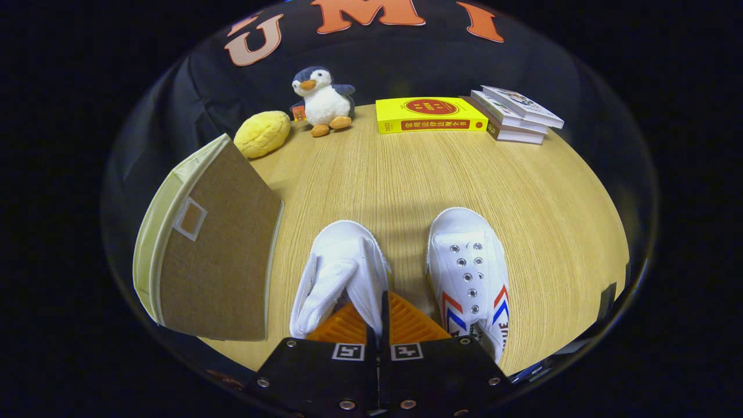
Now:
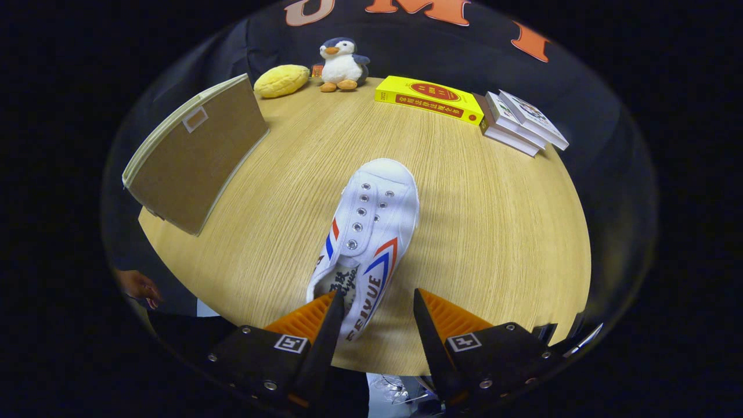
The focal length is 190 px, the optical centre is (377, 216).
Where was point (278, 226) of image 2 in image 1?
hidden
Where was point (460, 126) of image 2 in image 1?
[473, 137]
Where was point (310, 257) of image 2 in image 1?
hidden
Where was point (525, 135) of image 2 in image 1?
[529, 127]
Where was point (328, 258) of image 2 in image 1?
[464, 330]
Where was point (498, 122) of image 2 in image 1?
[503, 122]
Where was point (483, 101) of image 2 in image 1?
[475, 103]
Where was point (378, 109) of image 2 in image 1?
[390, 143]
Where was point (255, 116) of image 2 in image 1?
[261, 190]
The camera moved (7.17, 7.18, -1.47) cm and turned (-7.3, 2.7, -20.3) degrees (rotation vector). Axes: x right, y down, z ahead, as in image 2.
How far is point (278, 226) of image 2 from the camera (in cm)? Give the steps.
In image 1: hidden, so can't triangulate
Depth ≈ 21.9 cm
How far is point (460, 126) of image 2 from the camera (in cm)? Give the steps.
In image 1: (473, 137)
Lens distortion: too large to triangulate
Depth ≈ 34.5 cm
